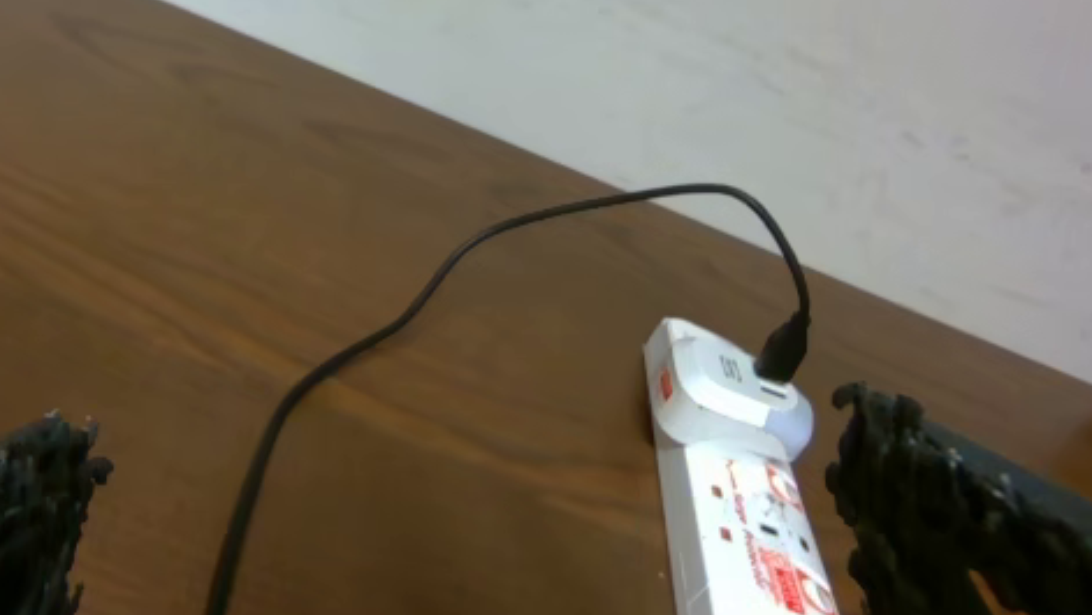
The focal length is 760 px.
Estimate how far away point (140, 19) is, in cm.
57.6
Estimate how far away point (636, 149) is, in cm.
60.7
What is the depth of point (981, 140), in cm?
56.2
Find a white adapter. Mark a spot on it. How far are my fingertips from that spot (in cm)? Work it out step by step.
Where the fingertips would meet: pixel (441, 481), depth ≈ 9.5 cm
White adapter: pixel (731, 418), depth ≈ 33.6 cm
Forward = object depth - fingertip depth = 33.6 - 9.5 = 24.1 cm
Right of the fingertips ≈ 12.9 cm
Down from the fingertips ≈ 6.1 cm
Total distance = √(forward² + right² + down²) = √(24.1² + 12.9² + 6.1²) = 28.0 cm
